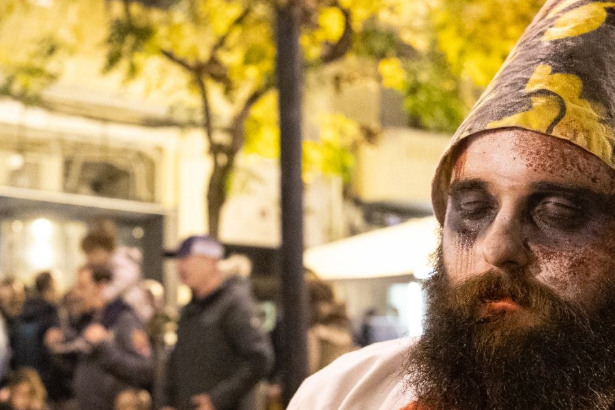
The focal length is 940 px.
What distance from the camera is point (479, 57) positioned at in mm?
9219

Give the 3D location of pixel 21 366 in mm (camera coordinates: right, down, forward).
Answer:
(-2457, 1390, 7934)

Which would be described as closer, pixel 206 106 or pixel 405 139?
pixel 206 106

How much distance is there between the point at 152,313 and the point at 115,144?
862 cm

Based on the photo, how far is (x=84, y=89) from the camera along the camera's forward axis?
13924 mm

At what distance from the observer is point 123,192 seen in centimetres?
1546

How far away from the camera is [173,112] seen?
1107cm

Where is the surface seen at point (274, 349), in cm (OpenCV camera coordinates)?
(-31, 131, 855)

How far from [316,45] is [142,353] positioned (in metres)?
3.98

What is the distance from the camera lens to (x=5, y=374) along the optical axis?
25.5ft

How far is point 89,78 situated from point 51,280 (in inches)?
237

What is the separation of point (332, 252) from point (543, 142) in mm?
7218

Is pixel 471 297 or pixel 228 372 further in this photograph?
pixel 228 372

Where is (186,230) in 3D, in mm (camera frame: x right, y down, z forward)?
(-2063, 430, 15948)

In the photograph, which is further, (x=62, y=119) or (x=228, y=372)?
(x=62, y=119)

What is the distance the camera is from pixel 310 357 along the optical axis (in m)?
7.10

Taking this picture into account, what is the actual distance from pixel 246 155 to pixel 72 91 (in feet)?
13.6

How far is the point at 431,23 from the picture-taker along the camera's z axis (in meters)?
9.51

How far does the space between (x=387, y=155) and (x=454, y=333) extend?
16947mm

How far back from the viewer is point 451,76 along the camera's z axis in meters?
9.63

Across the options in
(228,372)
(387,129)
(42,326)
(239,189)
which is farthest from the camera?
(387,129)

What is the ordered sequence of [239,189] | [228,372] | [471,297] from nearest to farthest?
[471,297] < [228,372] < [239,189]

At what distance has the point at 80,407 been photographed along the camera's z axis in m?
5.80
